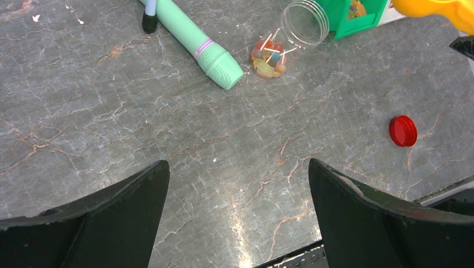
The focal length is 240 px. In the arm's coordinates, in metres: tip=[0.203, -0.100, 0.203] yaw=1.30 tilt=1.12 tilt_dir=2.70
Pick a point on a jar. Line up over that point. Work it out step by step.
Jar: pixel (295, 34)
Spot straight below the gripper: (191, 177)
Offset right in the picture ≈ 0.106 m
Offset up in the picture ≈ 0.171 m
Picture right, in the arm's axes = (cos(yaw), sin(yaw)) = (cos(1.30), sin(1.30)) = (0.267, 0.964)
Picture up, in the arm's axes = (-sin(yaw), cos(yaw)) = (-0.964, 0.267)
Move = offset right × picture right + offset up × picture up = 0.106 × (0.267, 0.964) + 0.171 × (-0.964, 0.267) = (-0.137, 0.148) m
Target = tip + move = (0.203, -0.100) + (-0.137, 0.148) = (0.066, 0.048) m
Length of the move = √((-0.137)² + 0.148²) = 0.202 m
Lined up before the move (within 0.02 m)? 0.202 ≥ 0.02, so no
